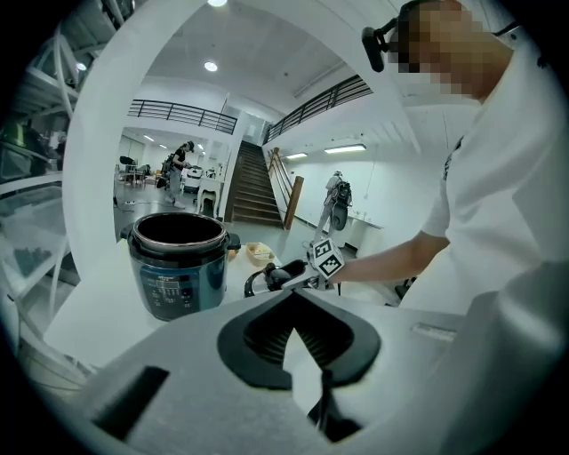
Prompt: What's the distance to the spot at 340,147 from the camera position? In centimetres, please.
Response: Approx. 284.9 cm

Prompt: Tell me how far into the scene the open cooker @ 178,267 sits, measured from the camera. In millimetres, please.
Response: Approx. 191 mm

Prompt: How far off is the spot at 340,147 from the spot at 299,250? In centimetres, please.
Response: Approx. 260.2 cm

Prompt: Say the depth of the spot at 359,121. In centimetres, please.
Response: Approx. 204.1 cm

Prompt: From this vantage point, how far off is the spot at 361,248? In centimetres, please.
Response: Approx. 249.7 cm

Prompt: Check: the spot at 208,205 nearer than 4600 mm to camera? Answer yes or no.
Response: Yes

